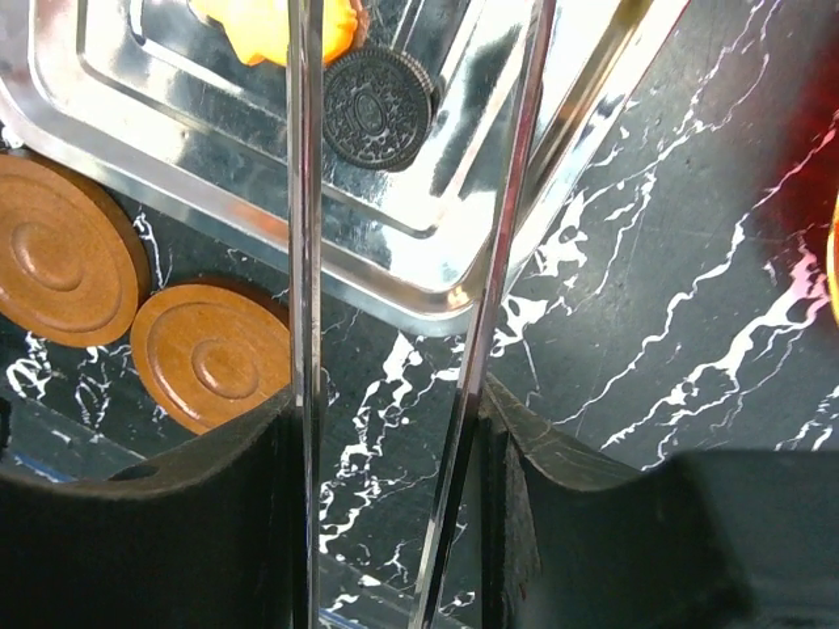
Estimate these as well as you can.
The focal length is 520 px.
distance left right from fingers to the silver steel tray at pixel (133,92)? 117 mm to the left
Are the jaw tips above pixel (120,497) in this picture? yes
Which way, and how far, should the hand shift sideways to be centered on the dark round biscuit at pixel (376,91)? 7 mm to the left
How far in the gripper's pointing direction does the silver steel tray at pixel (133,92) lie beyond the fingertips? 142 mm
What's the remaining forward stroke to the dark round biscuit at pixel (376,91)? 110 mm
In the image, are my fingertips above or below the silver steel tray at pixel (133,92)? below
